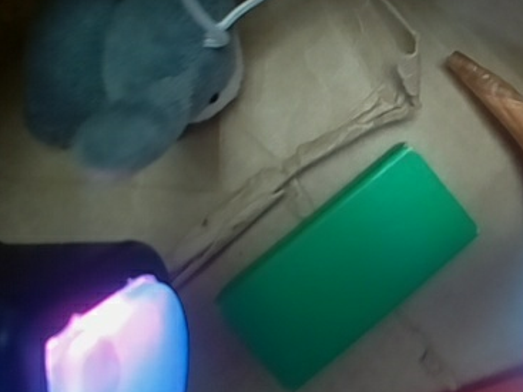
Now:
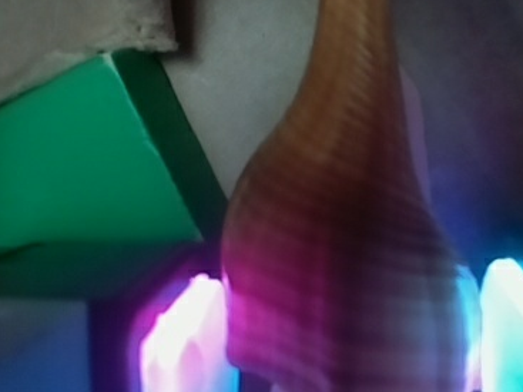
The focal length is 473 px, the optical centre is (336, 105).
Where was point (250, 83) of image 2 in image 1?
[448, 118]
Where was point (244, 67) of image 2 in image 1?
[444, 110]
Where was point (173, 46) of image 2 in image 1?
[406, 105]
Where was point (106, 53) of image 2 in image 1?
[382, 115]
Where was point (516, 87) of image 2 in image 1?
out of view
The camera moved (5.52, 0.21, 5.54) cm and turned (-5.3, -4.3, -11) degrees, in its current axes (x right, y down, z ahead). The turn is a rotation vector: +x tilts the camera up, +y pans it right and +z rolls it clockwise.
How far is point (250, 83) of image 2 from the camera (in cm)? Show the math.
Same point in image 1: (448, 118)
Lens distortion: small
Corrected for the turn = (448, 118) rotated by (5.3, 4.3, 11) degrees = (486, 99)
Parallax in x = 486 - 250 = 236 px
Pixels from centre = 486 - 336 = 150 px
Depth = (focal length * move right - pixels from centre * move ahead) / parallax = (473 * 5.52 - 150 * 5.54) / 236 = (2610.96 - 831) / 236 = 1779.96 / 236 = 7.5 cm
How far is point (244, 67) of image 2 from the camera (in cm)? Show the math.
Same point in image 1: (444, 110)
Lens distortion: small
Corrected for the turn = (444, 110) rotated by (5.3, 4.3, 11) degrees = (483, 91)
Parallax in x = 483 - 244 = 239 px
Pixels from centre = 483 - 336 = 147 px
Depth = (focal length * move right - pixels from centre * move ahead) / parallax = (473 * 5.52 - 147 * 5.54) / 239 = (2610.96 - 814.38) / 239 = 1796.58 / 239 = 7.5 cm
